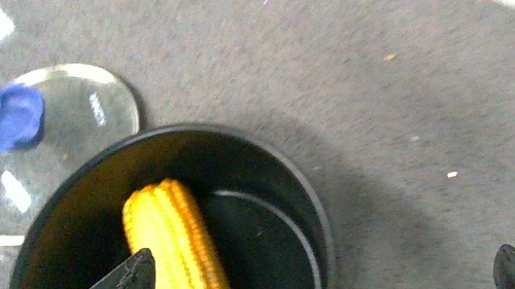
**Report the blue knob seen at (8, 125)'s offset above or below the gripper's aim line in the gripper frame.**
down: 6 cm

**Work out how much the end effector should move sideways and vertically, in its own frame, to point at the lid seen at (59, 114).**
left: 21 cm, down: 7 cm

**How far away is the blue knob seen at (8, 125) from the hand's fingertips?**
31 cm

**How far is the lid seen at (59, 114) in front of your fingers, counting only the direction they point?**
26 cm

